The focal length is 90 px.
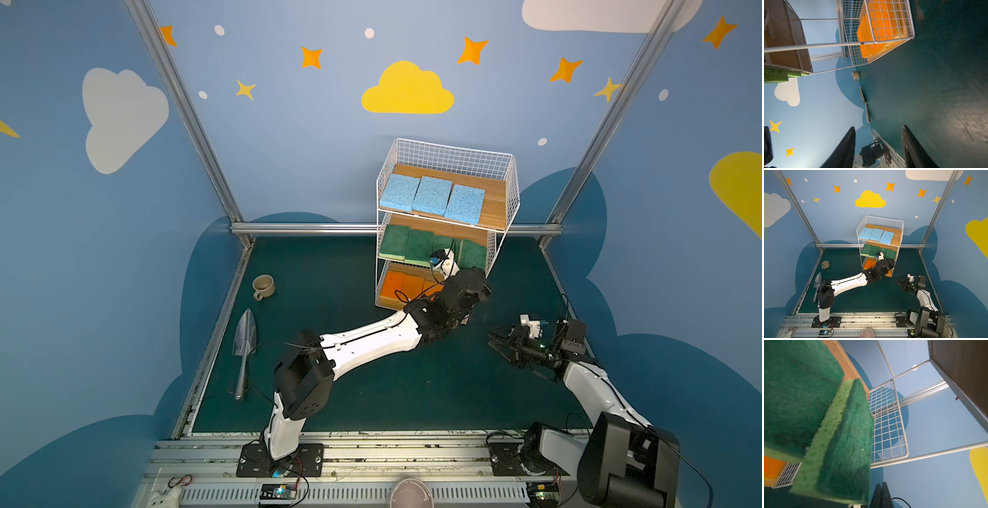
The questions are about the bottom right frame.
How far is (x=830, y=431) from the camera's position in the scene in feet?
0.230

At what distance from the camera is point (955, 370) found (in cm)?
11.6

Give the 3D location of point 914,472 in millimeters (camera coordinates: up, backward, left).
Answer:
(-215, -423, -181)

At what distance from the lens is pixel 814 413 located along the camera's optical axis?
7.8 centimetres

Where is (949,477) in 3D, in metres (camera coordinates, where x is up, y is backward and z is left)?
(-0.206, -0.360, -0.307)

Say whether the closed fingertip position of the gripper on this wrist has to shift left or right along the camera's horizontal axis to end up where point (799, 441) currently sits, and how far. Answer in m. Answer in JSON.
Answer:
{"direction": "left", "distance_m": 0.056}

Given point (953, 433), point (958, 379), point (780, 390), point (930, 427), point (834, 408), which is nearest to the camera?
point (780, 390)

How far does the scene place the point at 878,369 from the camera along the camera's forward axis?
41.7 cm

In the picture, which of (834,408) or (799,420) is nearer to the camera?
(799,420)

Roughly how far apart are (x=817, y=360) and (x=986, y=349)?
5.51 inches

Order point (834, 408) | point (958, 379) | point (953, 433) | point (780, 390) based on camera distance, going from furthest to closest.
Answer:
point (953, 433) → point (958, 379) → point (834, 408) → point (780, 390)

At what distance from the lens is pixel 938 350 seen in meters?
0.150

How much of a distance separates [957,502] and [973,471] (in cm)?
12.8

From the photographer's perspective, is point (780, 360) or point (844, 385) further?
point (844, 385)

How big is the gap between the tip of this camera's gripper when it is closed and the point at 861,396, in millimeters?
89

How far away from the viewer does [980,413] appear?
8.7cm

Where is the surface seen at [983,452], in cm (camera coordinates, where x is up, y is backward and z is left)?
(-10.4, -33.8, -42.7)

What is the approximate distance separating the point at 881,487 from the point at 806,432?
0.073 m

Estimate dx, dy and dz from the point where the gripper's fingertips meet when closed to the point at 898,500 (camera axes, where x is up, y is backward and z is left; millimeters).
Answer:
(-283, -330, -102)

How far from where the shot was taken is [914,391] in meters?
0.547

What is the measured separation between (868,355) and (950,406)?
1.452 ft

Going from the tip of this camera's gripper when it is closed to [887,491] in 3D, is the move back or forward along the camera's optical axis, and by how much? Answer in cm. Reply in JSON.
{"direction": "back", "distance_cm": 1.7}

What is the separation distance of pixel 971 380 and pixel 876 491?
135 mm

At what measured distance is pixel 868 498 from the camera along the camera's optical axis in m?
0.090

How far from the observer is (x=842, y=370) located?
4.98 inches

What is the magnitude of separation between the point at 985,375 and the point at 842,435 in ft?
0.408

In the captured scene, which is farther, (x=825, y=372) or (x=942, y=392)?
(x=942, y=392)
